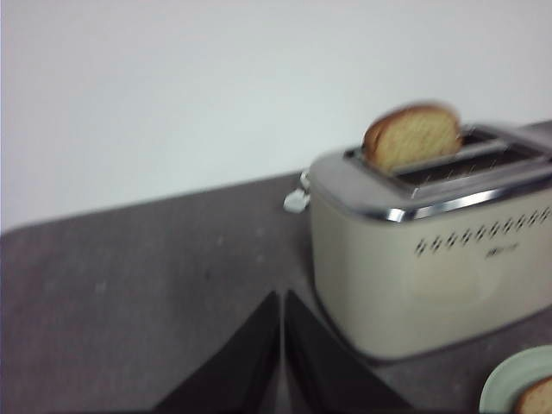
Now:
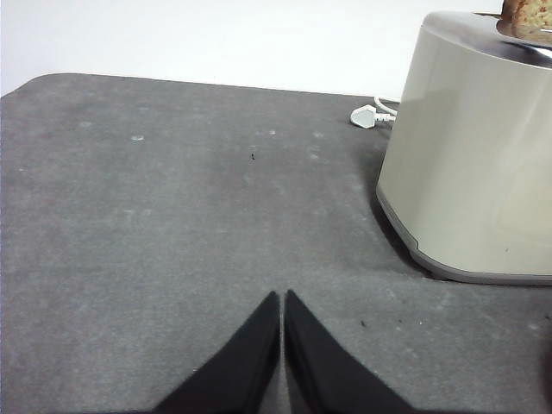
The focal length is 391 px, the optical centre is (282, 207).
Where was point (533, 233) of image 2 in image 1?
[432, 317]
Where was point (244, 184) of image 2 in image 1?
[205, 309]
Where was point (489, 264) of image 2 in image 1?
[410, 345]
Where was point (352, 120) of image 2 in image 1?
[285, 209]
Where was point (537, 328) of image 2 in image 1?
[460, 386]
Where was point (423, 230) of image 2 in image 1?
[354, 331]
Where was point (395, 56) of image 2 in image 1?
[309, 135]
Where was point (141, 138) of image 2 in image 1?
[104, 286]
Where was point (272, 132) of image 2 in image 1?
[220, 240]
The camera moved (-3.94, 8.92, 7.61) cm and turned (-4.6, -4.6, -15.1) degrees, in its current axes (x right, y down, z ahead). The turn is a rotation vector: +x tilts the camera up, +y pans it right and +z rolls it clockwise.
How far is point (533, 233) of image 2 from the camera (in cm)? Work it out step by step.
In image 1: (432, 317)
Lens distortion: small
With the camera's turn undone = (432, 317) rotated by (4.6, 4.6, 15.1) degrees = (434, 326)
Parallax in x = 434 - 533 = -99 px
Pixels from centre = 434 - 282 = 152 px
Depth = (focal length · move right - pixels from centre · move ahead) / parallax = (391 · (-3.94) - 152 · 7.61) / (-99) = (-1540.54 - 1156.72) / (-99) = -2697.26 / (-99) = 27.2 cm
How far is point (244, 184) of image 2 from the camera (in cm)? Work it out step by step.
In image 1: (205, 309)
Lens distortion: small
With the camera's turn undone = (205, 309) rotated by (4.6, 4.6, 15.1) degrees = (219, 257)
Parallax in y = 257 - 184 = 73 px
Pixels from centre = 257 - 207 = 50 px
Depth = (focal length · move down - pixels from centre · move ahead) / parallax = (391 · 8.92 - 50 · 7.61) / 73 = (3487.72 - 380.5) / 73 = 3107.22 / 73 = 42.6 cm
